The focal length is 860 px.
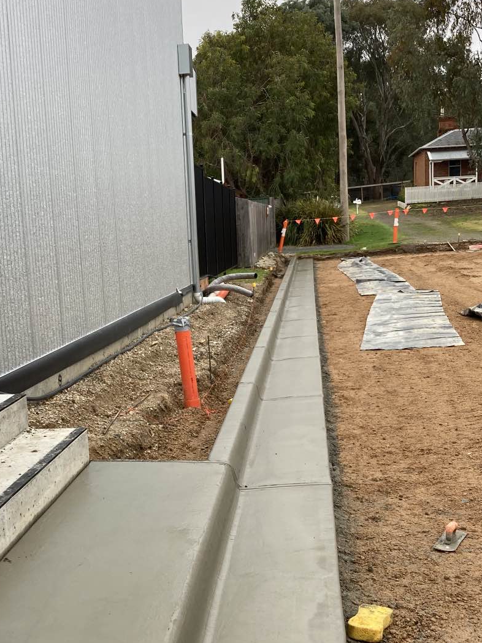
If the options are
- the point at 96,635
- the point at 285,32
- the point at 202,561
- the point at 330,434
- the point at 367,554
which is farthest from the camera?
the point at 285,32

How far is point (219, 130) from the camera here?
46380mm

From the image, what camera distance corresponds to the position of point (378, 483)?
5.31 metres

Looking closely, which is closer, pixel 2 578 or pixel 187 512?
pixel 2 578

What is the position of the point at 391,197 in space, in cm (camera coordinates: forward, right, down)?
(7127, 1205, -988)

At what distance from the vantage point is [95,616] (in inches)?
117

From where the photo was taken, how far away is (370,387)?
8.19 meters

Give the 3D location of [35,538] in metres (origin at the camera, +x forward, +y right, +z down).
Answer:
(3.71, -0.91, 0.96)

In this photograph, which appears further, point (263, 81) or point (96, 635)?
point (263, 81)

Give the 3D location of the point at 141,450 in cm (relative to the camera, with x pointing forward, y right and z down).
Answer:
(581, -68, 88)

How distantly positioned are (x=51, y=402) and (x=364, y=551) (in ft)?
9.80

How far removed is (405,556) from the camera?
416 cm

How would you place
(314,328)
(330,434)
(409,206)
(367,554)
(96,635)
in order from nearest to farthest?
(96,635)
(367,554)
(330,434)
(314,328)
(409,206)

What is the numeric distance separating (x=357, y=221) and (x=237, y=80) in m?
9.64

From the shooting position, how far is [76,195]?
300 inches

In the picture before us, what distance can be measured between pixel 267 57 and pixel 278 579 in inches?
1803

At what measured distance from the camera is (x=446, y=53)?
46664 mm

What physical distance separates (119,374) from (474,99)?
1691 inches

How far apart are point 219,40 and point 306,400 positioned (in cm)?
4187

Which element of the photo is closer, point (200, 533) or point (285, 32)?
point (200, 533)

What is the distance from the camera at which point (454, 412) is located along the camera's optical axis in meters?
6.90

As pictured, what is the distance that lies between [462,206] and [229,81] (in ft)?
50.2

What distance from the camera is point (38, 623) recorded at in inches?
114
